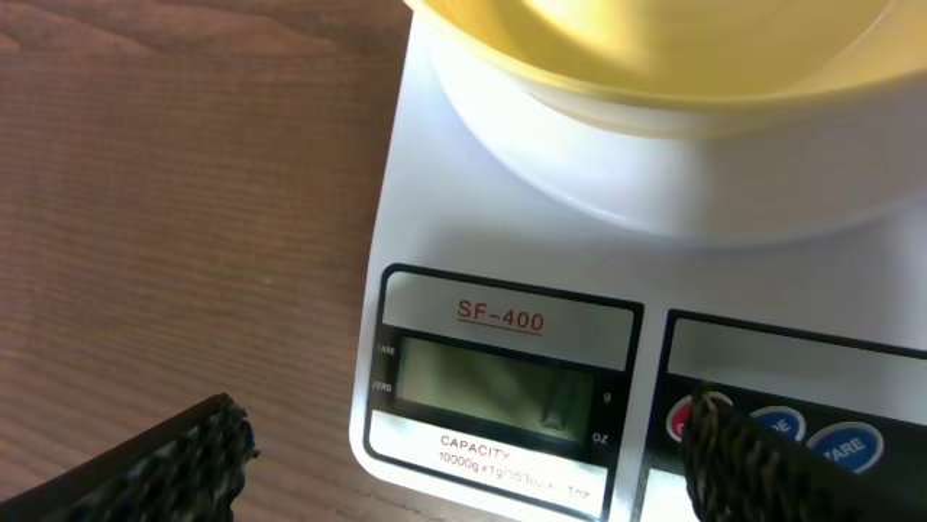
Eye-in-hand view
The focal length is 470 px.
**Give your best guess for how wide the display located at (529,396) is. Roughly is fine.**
I'd estimate 17 mm.

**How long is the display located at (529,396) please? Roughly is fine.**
I'd guess 51 mm.

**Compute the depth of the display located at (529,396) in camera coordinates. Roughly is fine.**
121 mm or so.

